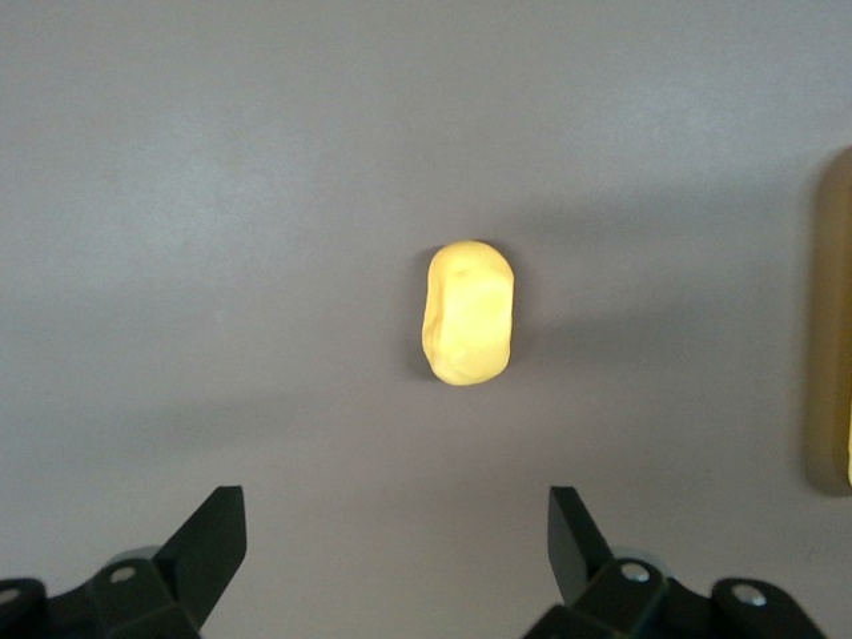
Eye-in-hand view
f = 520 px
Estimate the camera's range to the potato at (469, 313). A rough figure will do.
30 centimetres

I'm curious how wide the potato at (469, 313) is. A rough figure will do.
5 centimetres

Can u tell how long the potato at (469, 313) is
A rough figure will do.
9 centimetres

